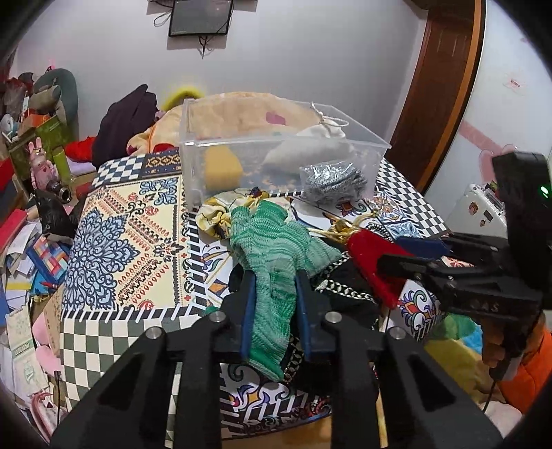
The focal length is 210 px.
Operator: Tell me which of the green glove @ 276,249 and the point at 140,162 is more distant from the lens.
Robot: point at 140,162
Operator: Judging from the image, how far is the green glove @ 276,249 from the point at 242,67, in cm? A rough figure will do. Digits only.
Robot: 162
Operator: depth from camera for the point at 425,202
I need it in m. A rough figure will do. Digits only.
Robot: 0.31
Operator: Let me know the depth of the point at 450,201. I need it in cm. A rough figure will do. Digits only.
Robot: 103
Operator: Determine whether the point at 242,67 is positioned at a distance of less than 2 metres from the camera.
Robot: yes
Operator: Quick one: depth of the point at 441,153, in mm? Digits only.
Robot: 1026
